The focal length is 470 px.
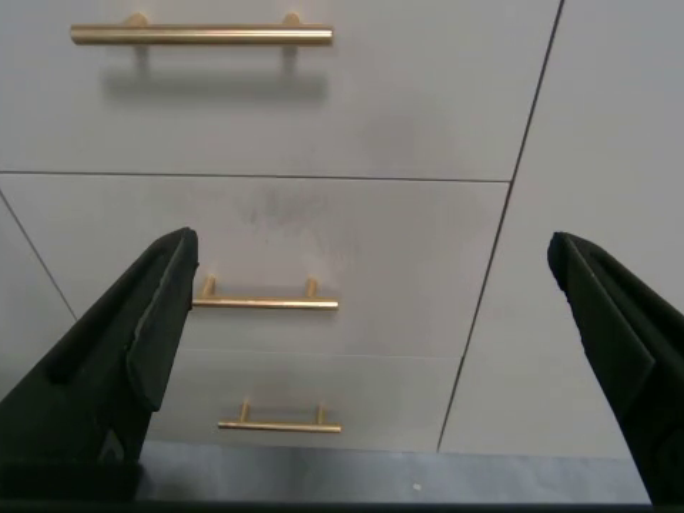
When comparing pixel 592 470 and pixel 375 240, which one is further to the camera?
pixel 592 470

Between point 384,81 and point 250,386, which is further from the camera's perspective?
point 250,386

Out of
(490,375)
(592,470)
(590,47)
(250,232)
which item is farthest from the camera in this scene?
(592,470)

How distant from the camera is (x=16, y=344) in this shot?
505 mm

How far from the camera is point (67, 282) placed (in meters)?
0.429

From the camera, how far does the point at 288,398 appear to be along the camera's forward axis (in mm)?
571

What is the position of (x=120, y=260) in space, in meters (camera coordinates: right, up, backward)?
(-0.195, -0.003, -0.409)

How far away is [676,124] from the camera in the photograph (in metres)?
0.312

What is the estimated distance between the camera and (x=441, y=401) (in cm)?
57.0

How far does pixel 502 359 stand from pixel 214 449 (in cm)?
49.1

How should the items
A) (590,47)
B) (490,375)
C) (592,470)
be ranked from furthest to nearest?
(592,470) > (490,375) > (590,47)

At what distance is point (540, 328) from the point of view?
46.9cm

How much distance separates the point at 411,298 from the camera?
0.438 metres

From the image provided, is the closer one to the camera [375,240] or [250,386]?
[375,240]

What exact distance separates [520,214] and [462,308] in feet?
0.388

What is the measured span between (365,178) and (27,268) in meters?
0.313

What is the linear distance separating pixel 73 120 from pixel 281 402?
397mm

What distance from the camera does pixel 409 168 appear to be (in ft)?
1.117

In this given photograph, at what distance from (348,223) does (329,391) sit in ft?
0.863

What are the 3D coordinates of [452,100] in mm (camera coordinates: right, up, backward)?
(72, 102, -304)

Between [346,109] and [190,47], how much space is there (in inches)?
4.06

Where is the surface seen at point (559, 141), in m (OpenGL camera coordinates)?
(0.151, 0.080, -0.323)

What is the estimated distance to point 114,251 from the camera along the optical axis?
0.402 meters
